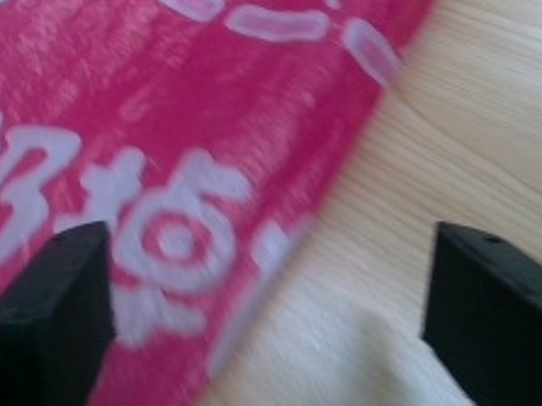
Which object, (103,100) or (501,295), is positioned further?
(103,100)

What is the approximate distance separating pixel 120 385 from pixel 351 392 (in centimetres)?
5.5

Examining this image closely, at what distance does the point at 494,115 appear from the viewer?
161mm

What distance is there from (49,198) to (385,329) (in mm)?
94

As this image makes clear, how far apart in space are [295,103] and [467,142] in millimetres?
50

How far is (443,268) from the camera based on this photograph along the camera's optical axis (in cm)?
9.6

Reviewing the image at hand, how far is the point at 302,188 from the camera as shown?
148 millimetres

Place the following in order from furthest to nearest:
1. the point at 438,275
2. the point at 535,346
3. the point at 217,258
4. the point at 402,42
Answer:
the point at 402,42 → the point at 217,258 → the point at 438,275 → the point at 535,346

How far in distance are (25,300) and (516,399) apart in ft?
0.229

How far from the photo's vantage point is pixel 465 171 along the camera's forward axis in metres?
0.153

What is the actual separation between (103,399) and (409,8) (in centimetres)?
14.9

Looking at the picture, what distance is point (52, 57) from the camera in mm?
165

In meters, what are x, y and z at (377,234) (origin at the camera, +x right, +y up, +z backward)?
(0.028, -0.009, -0.144)

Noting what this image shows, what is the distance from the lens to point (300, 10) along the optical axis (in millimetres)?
175

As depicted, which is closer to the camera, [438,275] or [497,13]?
[438,275]

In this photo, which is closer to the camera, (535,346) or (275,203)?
(535,346)

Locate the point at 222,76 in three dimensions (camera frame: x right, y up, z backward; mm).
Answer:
(-15, 39, -163)

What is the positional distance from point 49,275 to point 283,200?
0.257ft

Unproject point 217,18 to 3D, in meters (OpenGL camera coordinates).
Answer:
(-0.018, 0.060, -0.174)

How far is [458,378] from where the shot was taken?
0.091 meters

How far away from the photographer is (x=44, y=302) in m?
0.068

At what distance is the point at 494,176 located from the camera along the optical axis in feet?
0.499

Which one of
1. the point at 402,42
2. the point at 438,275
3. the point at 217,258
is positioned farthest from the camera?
the point at 402,42
